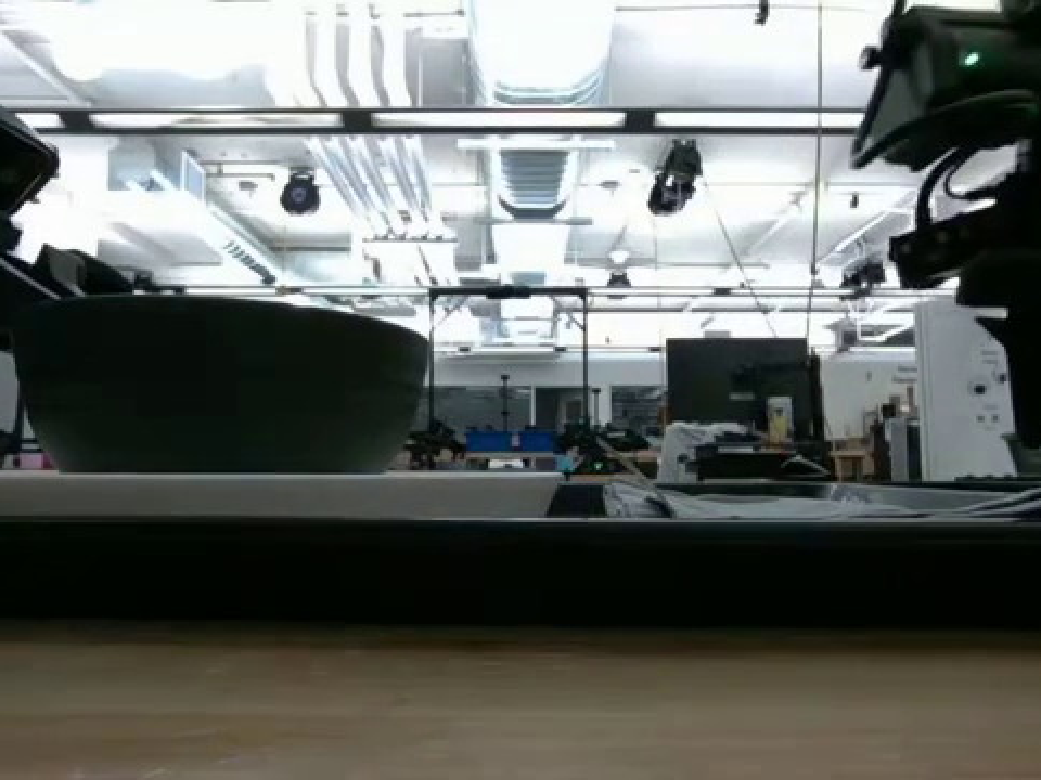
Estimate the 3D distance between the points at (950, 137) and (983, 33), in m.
0.05
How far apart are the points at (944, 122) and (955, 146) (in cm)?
2.4
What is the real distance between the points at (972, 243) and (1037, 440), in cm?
11.2
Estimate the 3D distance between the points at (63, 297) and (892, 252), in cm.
44.9
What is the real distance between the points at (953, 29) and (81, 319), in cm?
45.2
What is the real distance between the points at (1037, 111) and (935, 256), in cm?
8.1
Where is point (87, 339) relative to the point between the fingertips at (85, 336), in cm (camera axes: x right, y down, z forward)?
-0.6, 0.0, 1.2
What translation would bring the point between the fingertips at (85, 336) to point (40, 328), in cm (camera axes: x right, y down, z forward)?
-1.1, -0.3, -1.5
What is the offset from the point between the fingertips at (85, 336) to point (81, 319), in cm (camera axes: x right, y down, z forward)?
-1.1, -1.0, 1.5
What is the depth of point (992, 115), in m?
0.35
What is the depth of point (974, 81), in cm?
34.0
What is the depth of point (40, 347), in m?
0.35
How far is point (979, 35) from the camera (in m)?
0.35
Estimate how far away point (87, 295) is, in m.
0.42
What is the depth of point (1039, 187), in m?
0.37
